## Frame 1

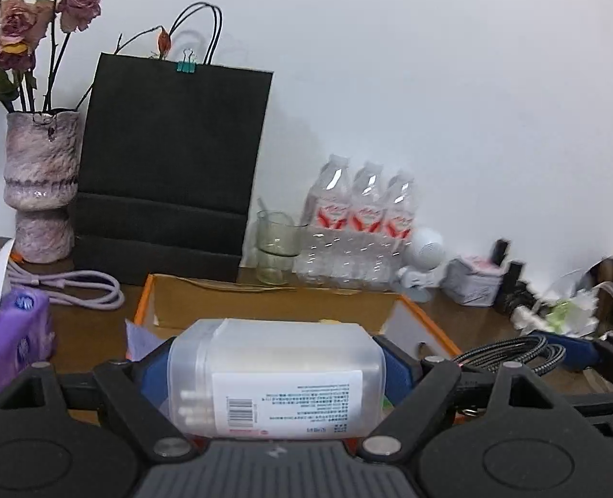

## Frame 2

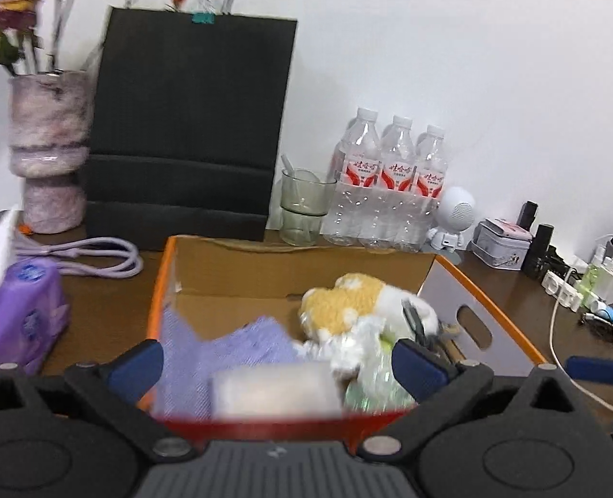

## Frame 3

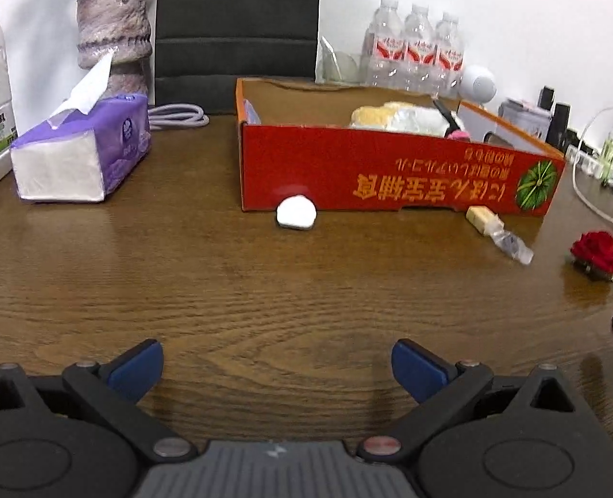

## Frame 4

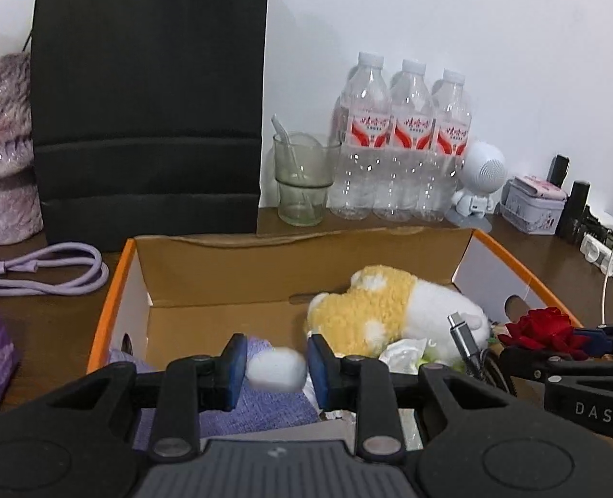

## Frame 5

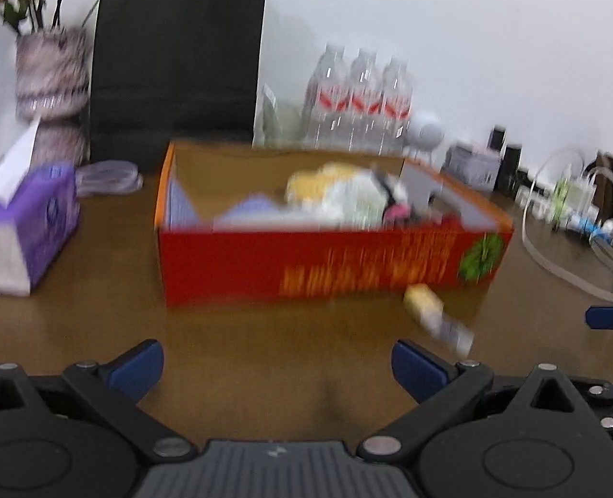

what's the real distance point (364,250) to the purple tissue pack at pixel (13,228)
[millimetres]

271 millimeters

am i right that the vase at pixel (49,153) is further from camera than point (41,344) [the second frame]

yes

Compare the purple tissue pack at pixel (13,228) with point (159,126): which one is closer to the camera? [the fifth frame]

the purple tissue pack at pixel (13,228)

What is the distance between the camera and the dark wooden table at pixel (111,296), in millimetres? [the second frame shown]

353 millimeters

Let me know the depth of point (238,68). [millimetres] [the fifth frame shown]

474 millimeters

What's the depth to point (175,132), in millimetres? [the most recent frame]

492 millimeters

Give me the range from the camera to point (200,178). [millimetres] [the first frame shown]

469 millimeters

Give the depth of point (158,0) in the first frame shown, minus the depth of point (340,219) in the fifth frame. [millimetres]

119 millimeters

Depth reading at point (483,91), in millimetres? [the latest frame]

693 millimeters

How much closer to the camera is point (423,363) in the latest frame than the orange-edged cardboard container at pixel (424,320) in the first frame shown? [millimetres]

312 millimeters

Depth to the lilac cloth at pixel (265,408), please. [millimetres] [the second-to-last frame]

193 millimeters

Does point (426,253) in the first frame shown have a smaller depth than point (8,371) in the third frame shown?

no

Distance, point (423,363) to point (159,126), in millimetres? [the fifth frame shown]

499 millimeters

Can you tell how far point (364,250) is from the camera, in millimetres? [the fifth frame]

272 millimeters

